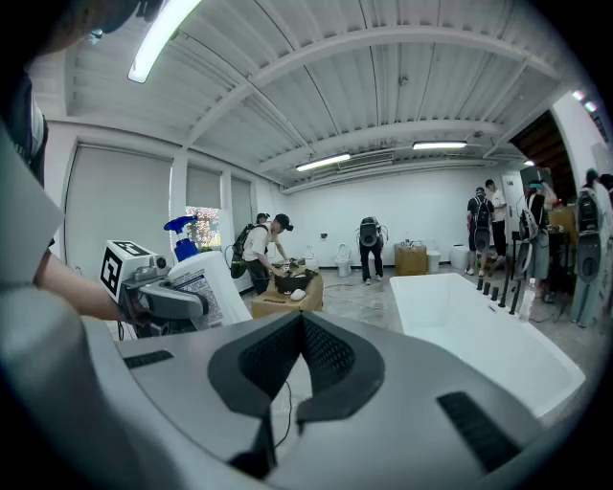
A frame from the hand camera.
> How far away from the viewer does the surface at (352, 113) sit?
Somewhere near 183.5 centimeters.
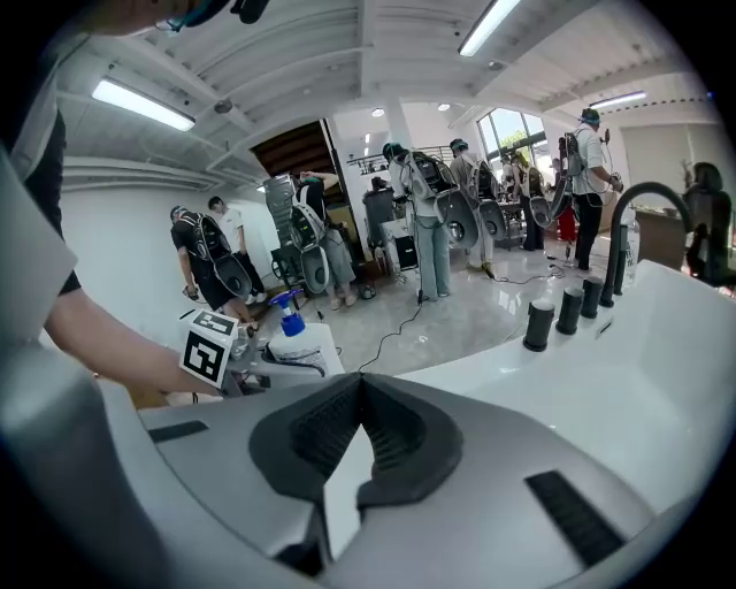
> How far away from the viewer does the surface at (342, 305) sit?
Somewhere near 216.5 centimeters.
